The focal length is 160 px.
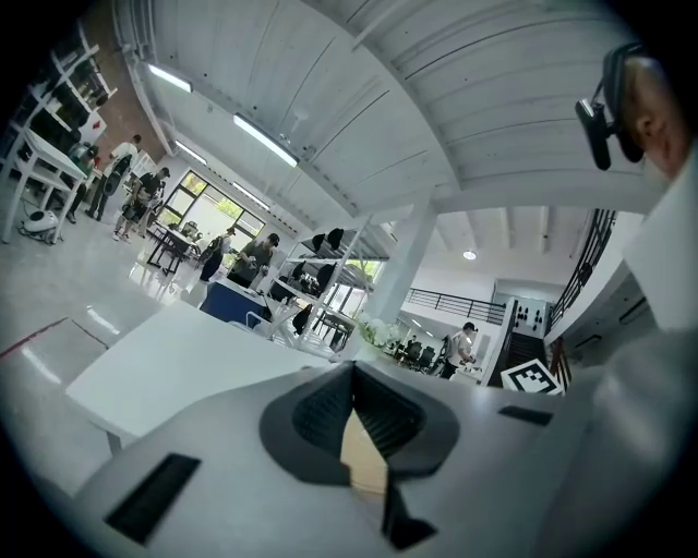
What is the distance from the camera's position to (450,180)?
4.540ft

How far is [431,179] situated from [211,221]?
17.218 feet

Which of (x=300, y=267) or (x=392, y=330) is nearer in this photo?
(x=392, y=330)

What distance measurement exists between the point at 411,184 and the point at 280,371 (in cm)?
236.5

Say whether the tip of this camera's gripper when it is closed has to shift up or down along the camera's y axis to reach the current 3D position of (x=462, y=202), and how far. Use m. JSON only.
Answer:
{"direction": "up", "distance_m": 0.899}

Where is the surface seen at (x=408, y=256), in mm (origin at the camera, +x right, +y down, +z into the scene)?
(576, -236, 1540)

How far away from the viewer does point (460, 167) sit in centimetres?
133.9

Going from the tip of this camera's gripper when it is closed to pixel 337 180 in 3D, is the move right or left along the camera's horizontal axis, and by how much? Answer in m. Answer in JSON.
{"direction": "left", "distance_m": 0.199}

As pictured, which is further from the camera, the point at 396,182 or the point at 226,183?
the point at 226,183

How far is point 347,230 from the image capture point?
167.4 centimetres

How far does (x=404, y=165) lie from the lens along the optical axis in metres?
1.699

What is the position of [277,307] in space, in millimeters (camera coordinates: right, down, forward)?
(-1066, 404, 2335)

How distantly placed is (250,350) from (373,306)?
113.0 centimetres

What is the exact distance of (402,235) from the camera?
1.702 meters

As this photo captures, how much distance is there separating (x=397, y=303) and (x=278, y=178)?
3546 mm

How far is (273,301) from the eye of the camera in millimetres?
2615

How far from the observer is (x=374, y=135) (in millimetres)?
1501

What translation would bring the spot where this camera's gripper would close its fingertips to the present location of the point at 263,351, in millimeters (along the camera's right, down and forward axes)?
(-355, 234, 487)

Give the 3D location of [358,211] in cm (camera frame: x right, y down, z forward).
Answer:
(17.5, -131.4, 299.8)

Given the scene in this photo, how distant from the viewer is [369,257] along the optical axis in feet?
7.051

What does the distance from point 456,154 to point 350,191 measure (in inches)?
69.01

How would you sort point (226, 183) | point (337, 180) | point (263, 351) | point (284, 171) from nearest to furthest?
point (263, 351)
point (337, 180)
point (284, 171)
point (226, 183)

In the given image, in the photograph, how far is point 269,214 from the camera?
13.701 ft

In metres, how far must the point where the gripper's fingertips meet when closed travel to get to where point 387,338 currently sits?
0.446

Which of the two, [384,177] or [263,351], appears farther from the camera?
[384,177]

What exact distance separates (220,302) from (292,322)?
97.9 centimetres

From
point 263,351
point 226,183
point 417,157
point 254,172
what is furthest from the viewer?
point 226,183
